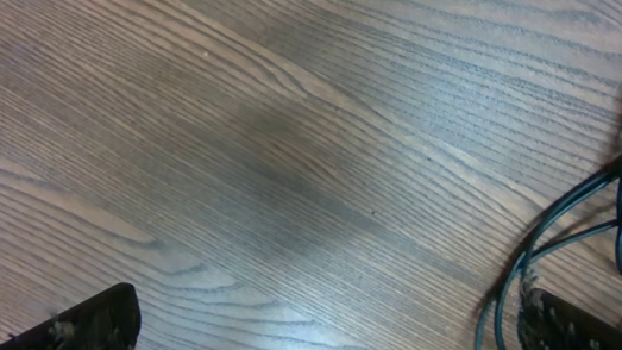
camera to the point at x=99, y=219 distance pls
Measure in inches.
Roughly 11.7 inches
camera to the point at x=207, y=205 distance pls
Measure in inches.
Roughly 11.3 inches
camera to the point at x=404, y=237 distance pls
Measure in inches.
Roughly 10.8 inches
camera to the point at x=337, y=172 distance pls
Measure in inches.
Roughly 10.7 inches
